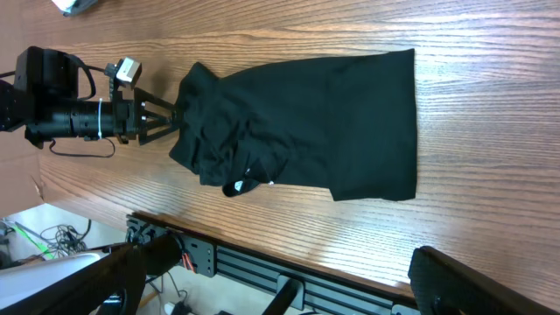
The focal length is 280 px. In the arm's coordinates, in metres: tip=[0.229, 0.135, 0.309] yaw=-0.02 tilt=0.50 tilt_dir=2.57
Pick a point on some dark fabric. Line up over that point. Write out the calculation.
Dark fabric: at (304, 122)
Going straight down, the gripper lands at: (379, 147)
Gap right in the image ~ -0.104 m
Gap up in the image ~ 0.028 m
Image right, in the arm's axes = (cos(yaw), sin(yaw)) = (cos(-0.02), sin(-0.02)) = (1.000, -0.020)
Image up, in the arm's axes = (-sin(yaw), cos(yaw)) = (0.020, 1.000)
Move = gap right * image right + gap up * image up = -0.104 * (1.000, -0.020) + 0.028 * (0.020, 1.000) = (-0.103, 0.030) m
Target = tip + move = (0.229, 0.135) + (-0.103, 0.030) = (0.126, 0.165) m
Distance to move = sqrt((-0.103)**2 + 0.030**2) = 0.107 m
Lined up before moving (within 0.02 m)? 0.107 >= 0.02, so no
